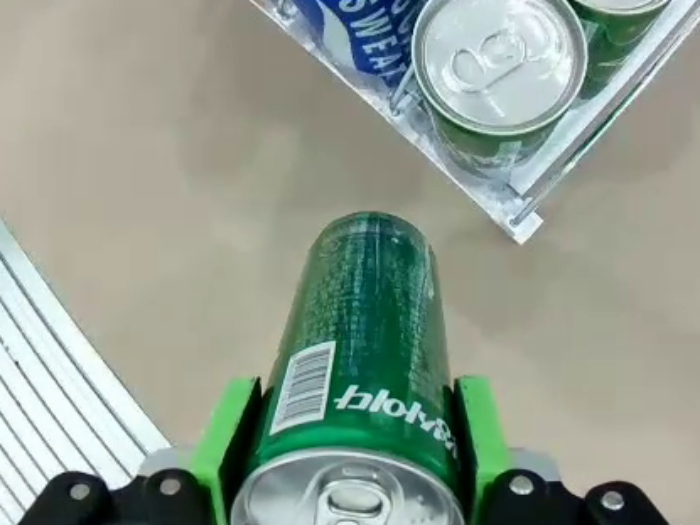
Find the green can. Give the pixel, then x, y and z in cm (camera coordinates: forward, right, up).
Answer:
(358,345), at (13.1, 0.2, -1.8)

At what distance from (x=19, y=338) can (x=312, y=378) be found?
0.45 metres

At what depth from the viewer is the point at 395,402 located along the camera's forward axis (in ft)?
0.38

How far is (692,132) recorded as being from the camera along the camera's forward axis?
0.27 m

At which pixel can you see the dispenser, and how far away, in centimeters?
(530, 220), 28.5 centimeters

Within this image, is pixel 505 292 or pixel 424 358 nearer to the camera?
pixel 424 358

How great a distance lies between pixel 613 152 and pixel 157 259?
0.904ft

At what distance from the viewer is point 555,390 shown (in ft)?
0.99

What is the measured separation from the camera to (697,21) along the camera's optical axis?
10.61 inches

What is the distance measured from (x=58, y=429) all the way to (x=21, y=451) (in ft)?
0.17

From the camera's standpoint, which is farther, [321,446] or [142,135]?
[142,135]

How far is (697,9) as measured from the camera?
10.59 inches

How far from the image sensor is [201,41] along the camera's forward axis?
36.8cm

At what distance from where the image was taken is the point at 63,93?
401mm

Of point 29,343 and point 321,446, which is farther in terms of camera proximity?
point 29,343

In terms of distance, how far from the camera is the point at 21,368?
47.5 centimetres

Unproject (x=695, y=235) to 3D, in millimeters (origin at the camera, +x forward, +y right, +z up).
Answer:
(276, 174, 12)

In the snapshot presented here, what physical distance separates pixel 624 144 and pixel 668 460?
16.5cm

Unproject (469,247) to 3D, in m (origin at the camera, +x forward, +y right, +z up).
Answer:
(0.316, 0.062, 0.008)
